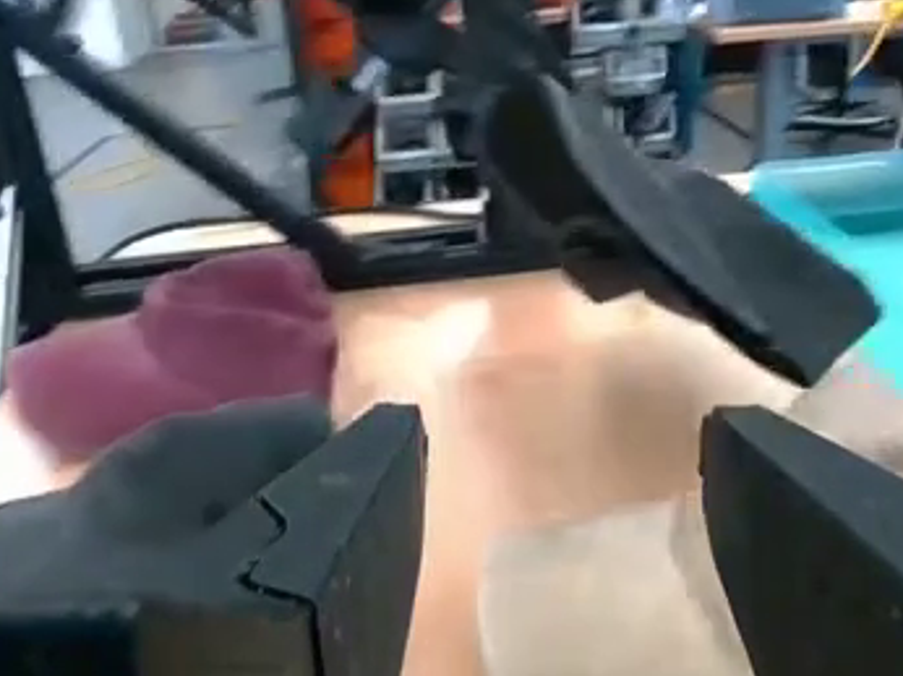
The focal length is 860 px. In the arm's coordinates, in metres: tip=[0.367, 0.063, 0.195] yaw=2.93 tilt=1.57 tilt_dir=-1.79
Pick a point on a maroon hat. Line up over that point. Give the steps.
Maroon hat: pixel (225, 340)
Spot straight below the gripper: below the picture
Offset right in the picture ~ -0.174 m
Offset up in the picture ~ 0.352 m
Picture right, in the arm's axes = (cos(yaw), sin(yaw)) = (cos(2.93), sin(2.93)) = (-0.978, 0.210)
Picture up, in the arm's axes = (-sin(yaw), cos(yaw)) = (-0.210, -0.978)
Move = offset right * picture right + offset up * picture up = -0.174 * (-0.978, 0.210) + 0.352 * (-0.210, -0.978) = (0.096, -0.381) m
Goal = tip + move = (0.367, 0.063) + (0.096, -0.381) = (0.463, -0.318) m
Distance to move = sqrt(0.096**2 + (-0.381)**2) = 0.393 m
Lined up before the move (within 0.02 m)? 0.393 >= 0.02, so no
